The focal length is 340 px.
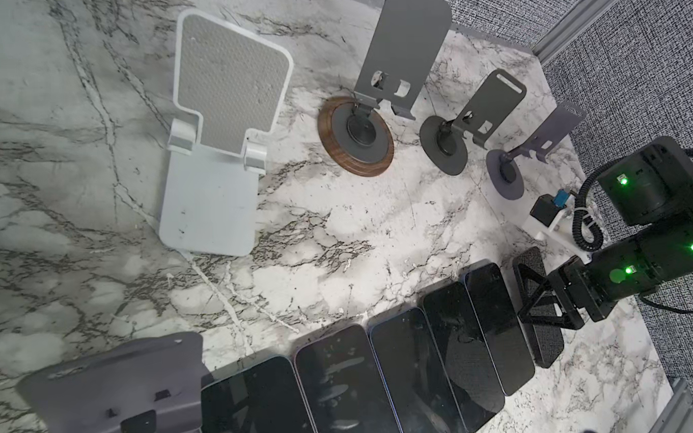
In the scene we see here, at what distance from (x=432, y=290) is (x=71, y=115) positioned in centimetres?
34.1

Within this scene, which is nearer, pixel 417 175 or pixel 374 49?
pixel 374 49

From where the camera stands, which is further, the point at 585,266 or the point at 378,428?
the point at 585,266

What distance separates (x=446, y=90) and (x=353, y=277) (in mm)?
333

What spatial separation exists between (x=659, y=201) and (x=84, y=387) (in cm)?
42.9

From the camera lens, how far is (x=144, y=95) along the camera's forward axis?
328 mm

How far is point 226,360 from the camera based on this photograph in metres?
0.271

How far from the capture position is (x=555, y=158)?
2.009 feet

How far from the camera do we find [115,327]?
25.6 cm

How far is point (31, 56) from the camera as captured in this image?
30.5cm

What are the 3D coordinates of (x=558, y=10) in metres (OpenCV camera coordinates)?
(0.440, -0.395, 0.687)

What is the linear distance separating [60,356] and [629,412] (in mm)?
693

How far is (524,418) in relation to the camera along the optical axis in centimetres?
36.4

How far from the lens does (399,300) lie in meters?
0.354

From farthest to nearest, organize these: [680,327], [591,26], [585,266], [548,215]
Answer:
[591,26] > [680,327] > [548,215] > [585,266]

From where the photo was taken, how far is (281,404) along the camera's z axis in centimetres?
26.4

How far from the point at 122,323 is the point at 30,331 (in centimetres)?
4.4

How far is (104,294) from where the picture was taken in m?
0.261

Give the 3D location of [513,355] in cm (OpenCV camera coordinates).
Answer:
(20.9, 16.1, 38.2)

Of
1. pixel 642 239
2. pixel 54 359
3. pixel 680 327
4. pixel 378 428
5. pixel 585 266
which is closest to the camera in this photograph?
pixel 54 359

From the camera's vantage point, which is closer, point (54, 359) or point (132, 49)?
point (54, 359)

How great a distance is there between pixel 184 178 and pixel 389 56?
20.4 centimetres

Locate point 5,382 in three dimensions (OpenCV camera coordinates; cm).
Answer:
(-19.4, 9.2, 22.7)
